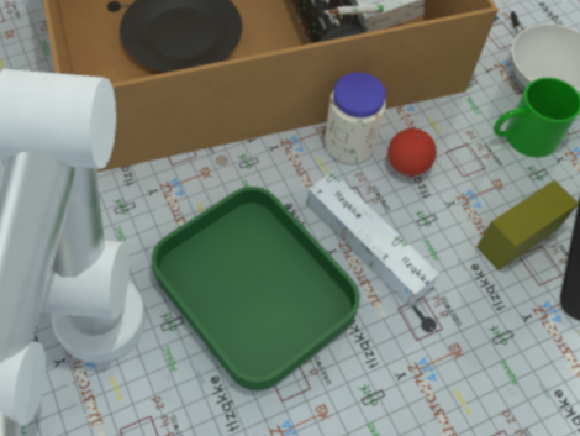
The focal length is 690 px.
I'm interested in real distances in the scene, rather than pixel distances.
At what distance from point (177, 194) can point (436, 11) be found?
1.708 feet

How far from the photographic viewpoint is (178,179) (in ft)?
3.30

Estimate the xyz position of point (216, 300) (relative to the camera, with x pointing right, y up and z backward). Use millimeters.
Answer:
(-97, -109, -908)

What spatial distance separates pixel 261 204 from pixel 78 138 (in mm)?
400

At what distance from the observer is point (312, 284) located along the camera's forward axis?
926 millimetres

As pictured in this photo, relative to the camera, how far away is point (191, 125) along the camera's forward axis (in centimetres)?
97.9

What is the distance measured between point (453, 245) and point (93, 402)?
0.52 meters

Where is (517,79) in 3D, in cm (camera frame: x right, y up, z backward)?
(36.7, 22.3, -112.9)

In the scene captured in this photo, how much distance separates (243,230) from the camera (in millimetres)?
964

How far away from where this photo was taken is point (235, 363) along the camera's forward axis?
86.6 cm

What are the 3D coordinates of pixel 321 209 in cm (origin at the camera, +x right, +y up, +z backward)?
(4.4, 1.2, -96.5)

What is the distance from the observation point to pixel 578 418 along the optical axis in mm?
854

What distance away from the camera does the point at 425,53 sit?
1.00 m

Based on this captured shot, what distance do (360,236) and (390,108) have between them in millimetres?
263

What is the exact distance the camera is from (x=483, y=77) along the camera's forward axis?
3.704 feet

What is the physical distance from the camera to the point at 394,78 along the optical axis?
1026 mm
